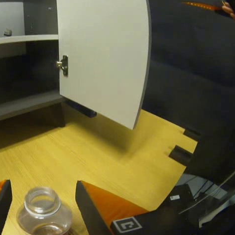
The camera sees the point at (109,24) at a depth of 26.5 centimeters.
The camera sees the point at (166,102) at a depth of 107.6 centimeters.
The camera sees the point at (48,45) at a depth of 38.5 centimeters.
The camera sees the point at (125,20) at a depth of 24.5 centimeters.
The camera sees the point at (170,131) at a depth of 58.2 centimeters.
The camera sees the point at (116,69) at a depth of 29.3 centimeters.
